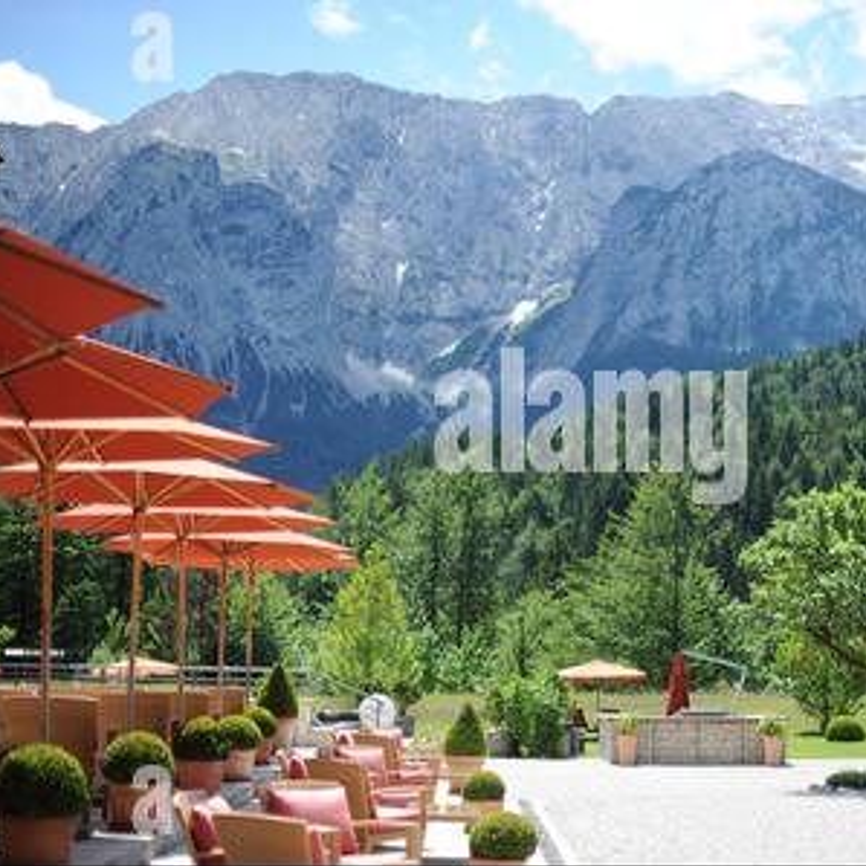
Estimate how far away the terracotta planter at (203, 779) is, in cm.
1258.6
